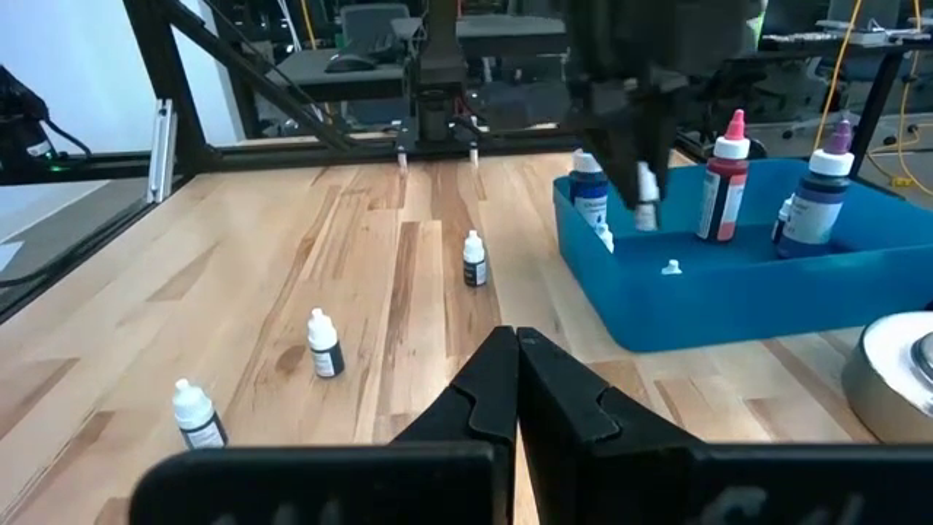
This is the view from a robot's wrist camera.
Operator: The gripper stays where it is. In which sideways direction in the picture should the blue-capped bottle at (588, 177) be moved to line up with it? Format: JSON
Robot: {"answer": "left"}
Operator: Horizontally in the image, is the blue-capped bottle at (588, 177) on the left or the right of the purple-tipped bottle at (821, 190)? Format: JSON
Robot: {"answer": "left"}
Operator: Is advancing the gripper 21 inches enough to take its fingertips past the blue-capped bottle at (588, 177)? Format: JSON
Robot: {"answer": true}
